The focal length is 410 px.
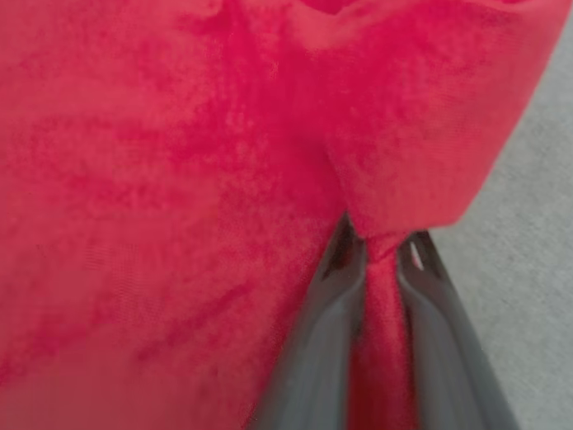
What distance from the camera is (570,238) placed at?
19.6 centimetres

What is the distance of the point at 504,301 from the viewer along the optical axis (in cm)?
18.2

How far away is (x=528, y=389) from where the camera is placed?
188 millimetres

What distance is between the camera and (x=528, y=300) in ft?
0.612

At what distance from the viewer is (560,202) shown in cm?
19.5

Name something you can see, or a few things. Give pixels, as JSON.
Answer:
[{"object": "garment", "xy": [96, 149]}]
